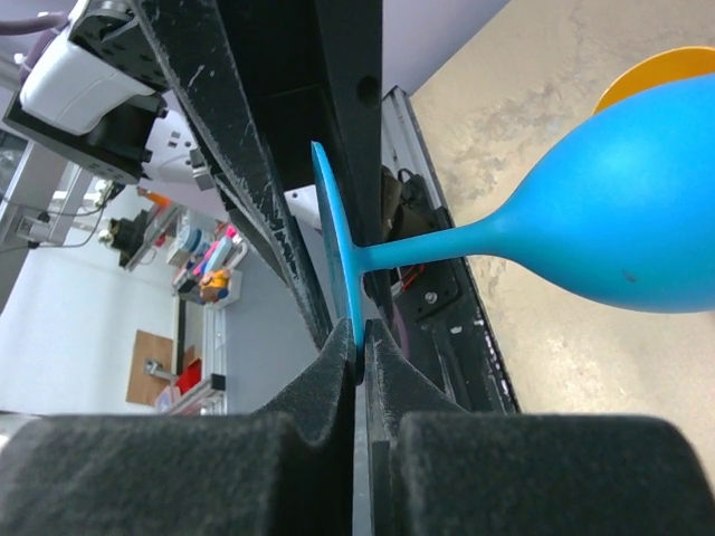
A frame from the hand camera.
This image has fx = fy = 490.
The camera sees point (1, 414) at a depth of 207 centimetres.
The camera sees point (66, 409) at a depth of 227 centimetres.
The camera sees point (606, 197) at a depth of 13 centimetres.
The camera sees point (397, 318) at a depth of 59 centimetres.
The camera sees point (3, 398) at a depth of 213 centimetres.
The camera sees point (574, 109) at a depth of 51 centimetres.
